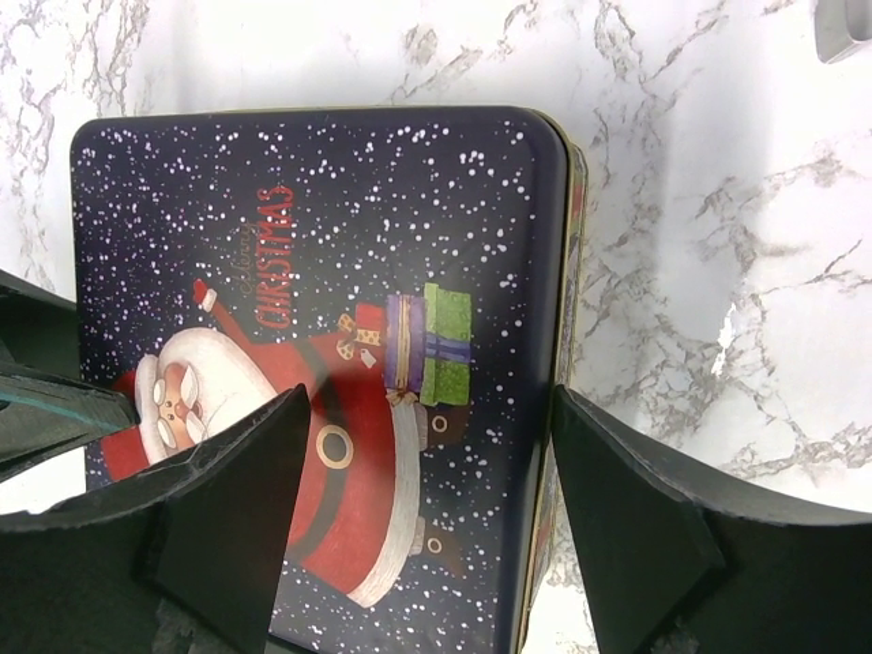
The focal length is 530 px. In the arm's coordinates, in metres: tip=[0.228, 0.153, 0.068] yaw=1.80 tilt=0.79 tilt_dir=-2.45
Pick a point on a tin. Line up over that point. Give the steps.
Tin: pixel (376, 258)
Where the gripper would land: (426, 402)
Error right in the picture: about -0.011 m
Error up in the picture: about 0.041 m
Picture right, in the arm's axes = (cos(yaw), sin(yaw)) = (cos(1.80), sin(1.80)) = (-0.227, 0.974)
Picture up, in the arm's axes = (-sin(yaw), cos(yaw)) = (-0.974, -0.227)
Move = error right * picture right + error up * picture up = -0.011 * (-0.227, 0.974) + 0.041 * (-0.974, -0.227) = (-0.037, -0.020) m
Goal = tip + move = (0.228, 0.153) + (-0.037, -0.020) = (0.191, 0.133) m
Length of the move = sqrt((-0.037)^2 + (-0.020)^2) = 0.042 m
Lined up before the move (within 0.02 m)? 0.042 >= 0.02, so no
